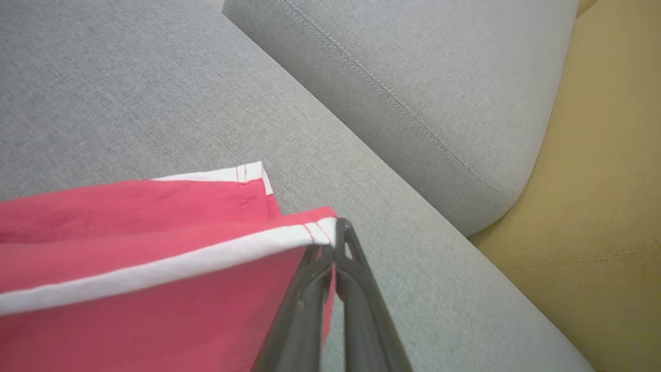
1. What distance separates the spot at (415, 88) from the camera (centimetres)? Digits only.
34.8
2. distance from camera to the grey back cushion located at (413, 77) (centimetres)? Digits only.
34.8
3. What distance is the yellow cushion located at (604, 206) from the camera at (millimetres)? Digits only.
297
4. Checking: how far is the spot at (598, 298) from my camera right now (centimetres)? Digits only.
30.2
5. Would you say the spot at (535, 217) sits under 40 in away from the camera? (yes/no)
Yes
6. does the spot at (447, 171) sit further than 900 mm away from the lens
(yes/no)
No
